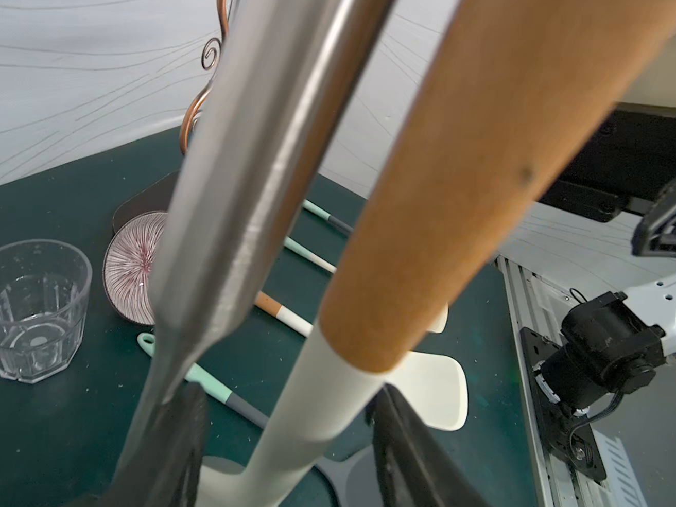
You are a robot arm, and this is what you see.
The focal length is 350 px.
From the fingertips, the distance to the mint-handled grey utensil at pixel (352, 477) comes to 0.289 m.
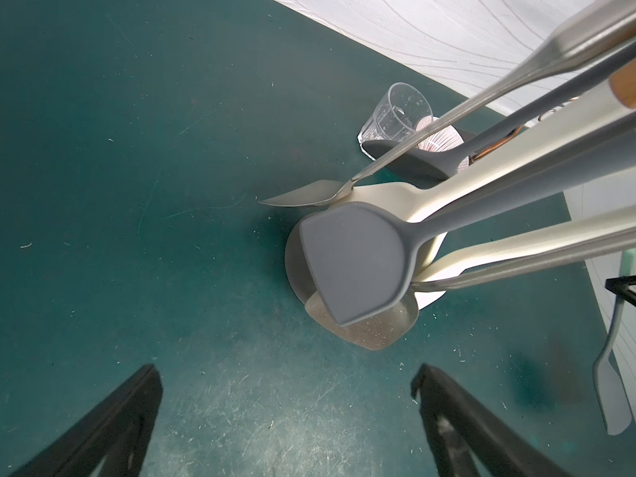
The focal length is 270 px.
From the fingertips, the distance to the spatula at pixel (586, 40) comes to 0.176 m.
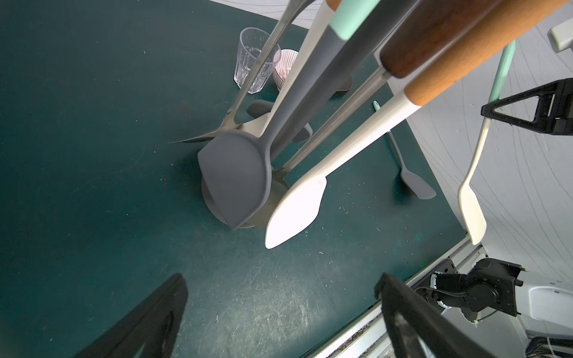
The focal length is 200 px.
From the fingertips, the distance to the brown wooden handle at pixel (516, 15) comes to 0.132 m.
